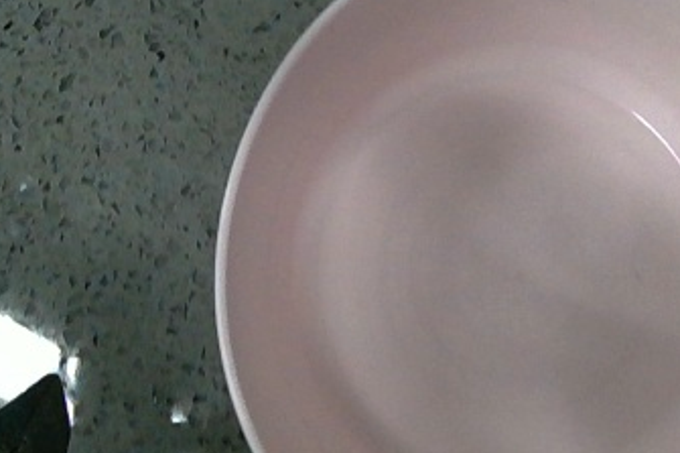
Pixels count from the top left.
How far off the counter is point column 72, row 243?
Measured up from the counter, point column 72, row 243 is at 0.0 cm.
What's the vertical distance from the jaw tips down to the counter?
The tool tip's height over the counter is 6.2 cm.
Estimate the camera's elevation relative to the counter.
The camera is 16.3 cm above the counter.
